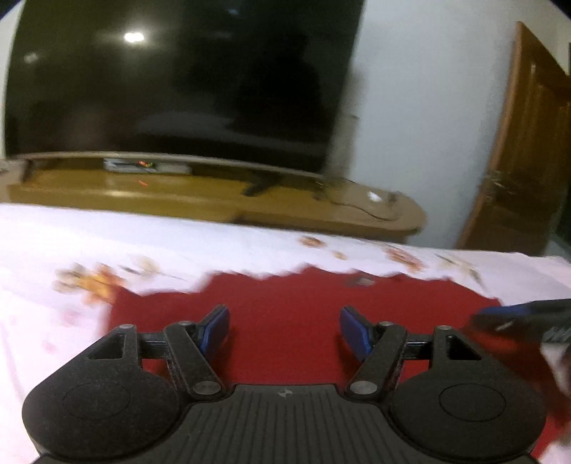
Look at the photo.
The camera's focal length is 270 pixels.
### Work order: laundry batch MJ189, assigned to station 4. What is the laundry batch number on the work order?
The laundry batch number is MJ189.

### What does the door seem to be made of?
Wood

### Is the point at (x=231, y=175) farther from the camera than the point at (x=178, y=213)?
yep

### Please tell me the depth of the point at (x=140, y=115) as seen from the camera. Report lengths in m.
0.615 metres

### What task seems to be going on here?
Someone or something seems to be handling a red cloth, perhaps to fold it or spread it out.

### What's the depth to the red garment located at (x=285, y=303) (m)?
0.234 metres

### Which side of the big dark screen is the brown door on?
To the right of it

